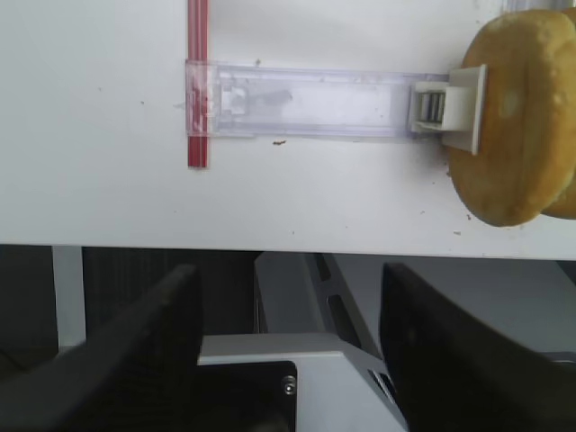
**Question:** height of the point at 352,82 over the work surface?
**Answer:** 0.0 cm

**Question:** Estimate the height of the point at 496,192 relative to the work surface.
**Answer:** 6.8 cm

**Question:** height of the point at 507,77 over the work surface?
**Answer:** 6.4 cm

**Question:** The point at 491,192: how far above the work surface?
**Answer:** 6.4 cm

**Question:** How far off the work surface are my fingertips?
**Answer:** 13.2 cm

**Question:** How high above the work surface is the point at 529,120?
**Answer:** 8.3 cm

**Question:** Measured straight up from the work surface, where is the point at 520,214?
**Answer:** 8.2 cm

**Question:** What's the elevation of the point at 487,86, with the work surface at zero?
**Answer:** 4.9 cm

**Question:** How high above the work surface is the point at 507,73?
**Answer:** 6.3 cm

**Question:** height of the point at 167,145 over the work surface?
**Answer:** 0.0 cm

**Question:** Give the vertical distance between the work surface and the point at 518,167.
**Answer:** 8.0 cm

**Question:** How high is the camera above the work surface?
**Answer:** 24.4 cm

